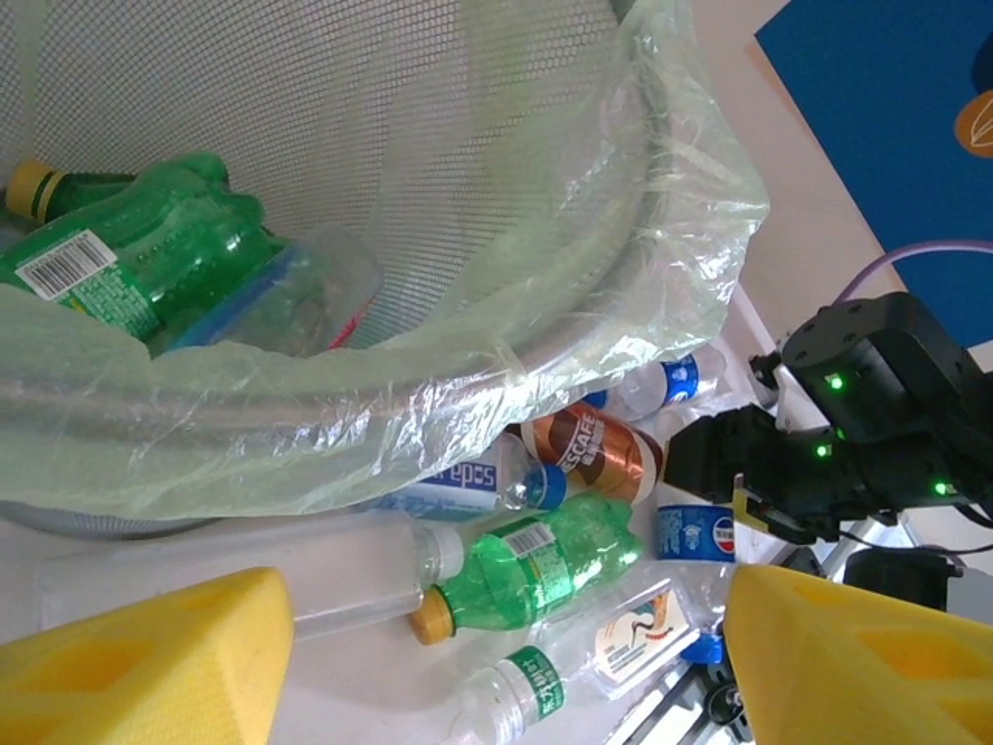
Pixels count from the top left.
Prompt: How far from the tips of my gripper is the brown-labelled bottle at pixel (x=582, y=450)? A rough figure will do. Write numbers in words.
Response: Thirteen inches.

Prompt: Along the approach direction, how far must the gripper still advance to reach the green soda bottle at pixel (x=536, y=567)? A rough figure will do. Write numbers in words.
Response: Eight inches.

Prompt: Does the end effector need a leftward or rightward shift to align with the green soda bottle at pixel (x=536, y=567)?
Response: Right.

